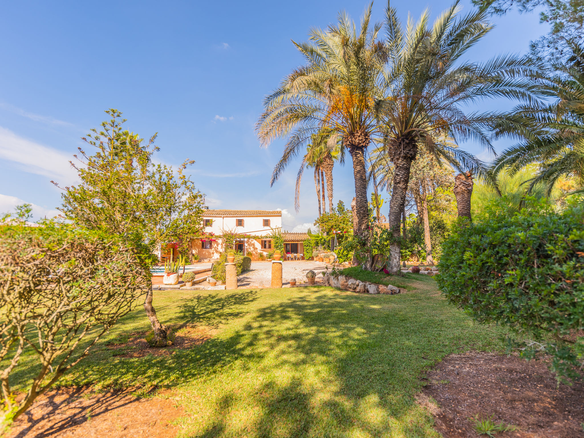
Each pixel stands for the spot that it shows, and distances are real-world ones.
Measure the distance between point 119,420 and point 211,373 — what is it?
118 cm

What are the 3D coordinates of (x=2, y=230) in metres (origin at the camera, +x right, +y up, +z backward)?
(-2.49, -0.10, -2.19)

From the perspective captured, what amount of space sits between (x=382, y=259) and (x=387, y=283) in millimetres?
1862

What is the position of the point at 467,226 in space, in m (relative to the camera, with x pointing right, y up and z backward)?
(2.01, -0.09, -2.91)

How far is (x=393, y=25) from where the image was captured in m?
9.53

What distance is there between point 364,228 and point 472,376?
8.33m

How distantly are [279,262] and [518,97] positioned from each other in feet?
35.3

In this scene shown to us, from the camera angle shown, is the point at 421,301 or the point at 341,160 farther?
the point at 341,160

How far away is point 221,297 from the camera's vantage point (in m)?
9.23

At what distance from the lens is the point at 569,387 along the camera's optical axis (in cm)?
282

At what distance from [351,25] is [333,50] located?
3.69ft

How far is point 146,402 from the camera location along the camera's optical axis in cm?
301

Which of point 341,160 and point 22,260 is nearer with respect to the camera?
point 22,260

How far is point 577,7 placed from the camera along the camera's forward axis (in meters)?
7.16

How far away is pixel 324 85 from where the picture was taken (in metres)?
11.3

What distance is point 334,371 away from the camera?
3.55 meters

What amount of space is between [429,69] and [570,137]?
5673 mm

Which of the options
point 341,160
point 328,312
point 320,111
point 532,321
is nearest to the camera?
point 532,321

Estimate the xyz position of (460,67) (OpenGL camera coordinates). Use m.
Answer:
(5.92, 5.31, -8.90)

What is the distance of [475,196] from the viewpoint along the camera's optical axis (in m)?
21.8

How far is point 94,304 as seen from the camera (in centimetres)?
282

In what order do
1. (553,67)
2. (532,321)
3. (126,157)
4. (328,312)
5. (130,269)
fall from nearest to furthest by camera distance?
(532,321), (130,269), (126,157), (328,312), (553,67)

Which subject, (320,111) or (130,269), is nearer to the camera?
(130,269)
